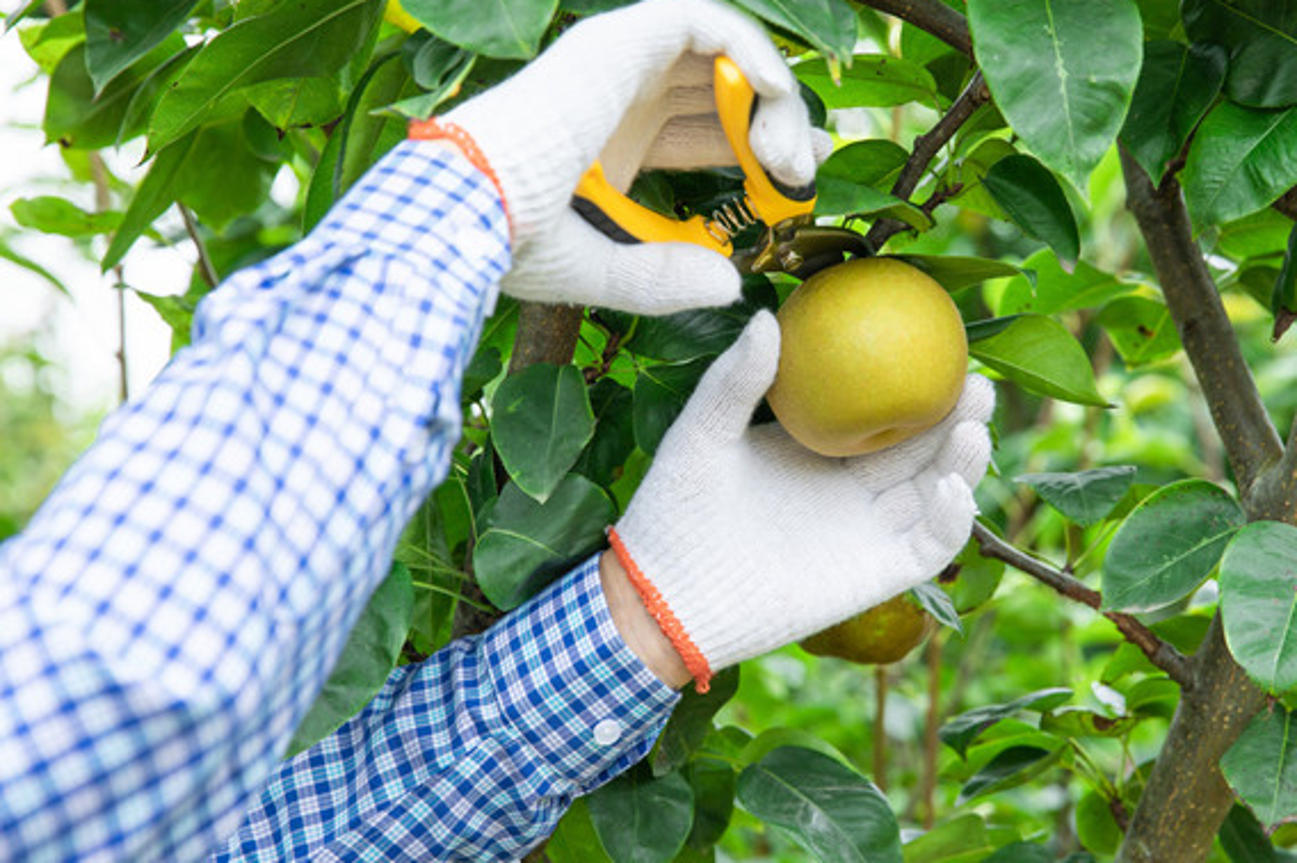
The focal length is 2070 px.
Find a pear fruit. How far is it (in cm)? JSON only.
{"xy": [866, 357], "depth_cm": 93.9}
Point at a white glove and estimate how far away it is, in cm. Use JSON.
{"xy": [629, 131], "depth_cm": 91.0}
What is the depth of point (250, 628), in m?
0.754
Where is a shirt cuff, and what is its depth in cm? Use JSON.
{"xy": [576, 683], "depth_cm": 97.5}
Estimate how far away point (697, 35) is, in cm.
85.6
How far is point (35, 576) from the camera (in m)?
0.744
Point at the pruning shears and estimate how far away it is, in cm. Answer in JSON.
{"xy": [736, 215], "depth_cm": 99.0}
